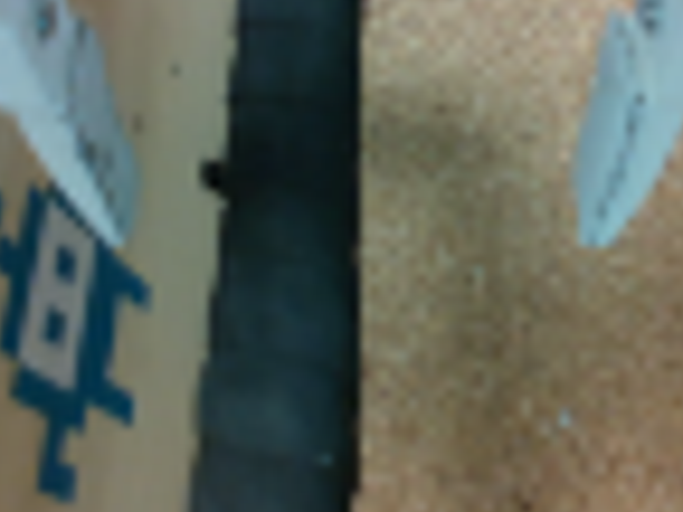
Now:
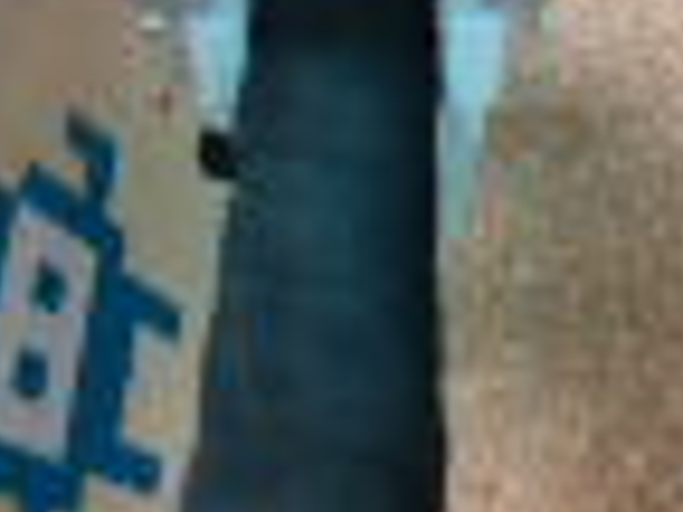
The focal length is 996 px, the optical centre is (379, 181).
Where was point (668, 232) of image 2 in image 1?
[552, 226]
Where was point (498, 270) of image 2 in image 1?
[415, 255]
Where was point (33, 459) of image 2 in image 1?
[59, 391]
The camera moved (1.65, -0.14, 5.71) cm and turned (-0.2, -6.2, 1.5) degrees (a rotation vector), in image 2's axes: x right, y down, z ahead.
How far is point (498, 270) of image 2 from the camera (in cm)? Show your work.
Same point in image 1: (415, 255)
Lens distortion: small
Without the rotation = (415, 255) rotated by (0.2, 6.2, -1.5) degrees = (526, 250)
Parallax in x = 526 - 498 = 28 px
Pixels from centre = 526 - 379 = 147 px
Depth = (focal length × move right - pixels from centre × move ahead) / parallax = (996 × 1.65 - 147 × 5.71) / 28 = (1643.4 - 839.37) / 28 = 804.03 / 28 = 28.7 cm
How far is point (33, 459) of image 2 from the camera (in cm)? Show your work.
Same point in image 1: (59, 391)
Lens distortion: small
Without the rotation = (59, 391) rotated by (0.2, 6.2, -1.5) degrees = (180, 388)
Parallax in x = 180 - 33 = 147 px
Pixels from centre = 180 - 379 = -199 px
Depth = (focal length × move right - pixels from centre × move ahead) / parallax = (996 × 1.65 - (-199) × 5.71) / 147 = (1643.4 - (-1136.29)) / 147 = 2779.69 / 147 = 18.9 cm
